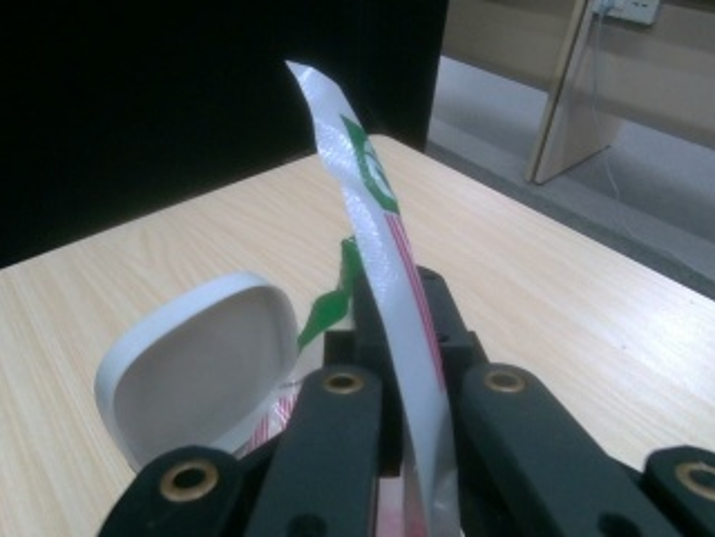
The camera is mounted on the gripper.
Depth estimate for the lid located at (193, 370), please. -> 164 millimetres
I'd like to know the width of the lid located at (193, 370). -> 76 millimetres
